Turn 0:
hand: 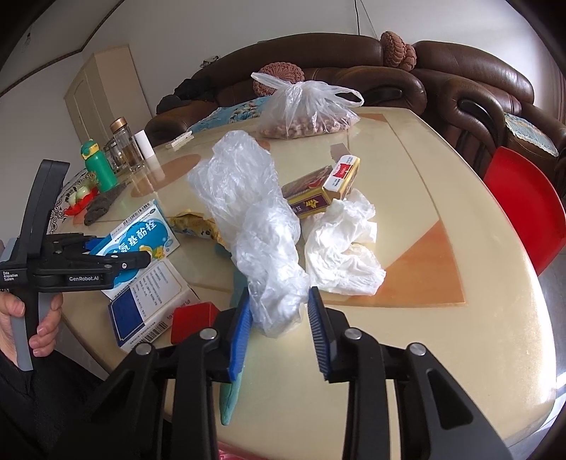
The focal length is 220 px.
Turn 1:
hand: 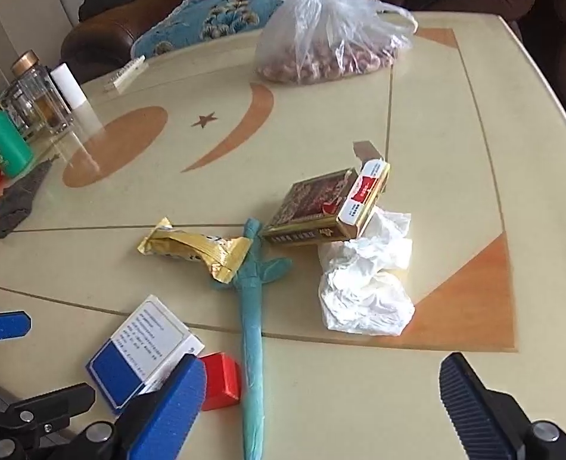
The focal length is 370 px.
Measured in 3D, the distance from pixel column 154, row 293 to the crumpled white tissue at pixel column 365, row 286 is 18.7 cm.
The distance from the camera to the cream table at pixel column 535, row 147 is 29.8 cm.
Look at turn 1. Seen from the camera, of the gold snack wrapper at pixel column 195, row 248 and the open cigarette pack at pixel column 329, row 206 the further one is the gold snack wrapper.
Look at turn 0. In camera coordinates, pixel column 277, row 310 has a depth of 10.6 cm.
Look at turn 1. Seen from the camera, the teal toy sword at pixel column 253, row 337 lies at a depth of 23.8 cm.
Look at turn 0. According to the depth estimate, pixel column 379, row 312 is 13.5 cm from the camera.
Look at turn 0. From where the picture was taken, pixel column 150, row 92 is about 187.0 cm away.
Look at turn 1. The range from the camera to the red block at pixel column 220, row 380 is 20.7 cm.
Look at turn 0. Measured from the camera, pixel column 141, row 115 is 199.4 cm away.
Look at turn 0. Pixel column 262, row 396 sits 11.1 cm from the camera.
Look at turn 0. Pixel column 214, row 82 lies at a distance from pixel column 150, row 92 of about 121.3 cm.
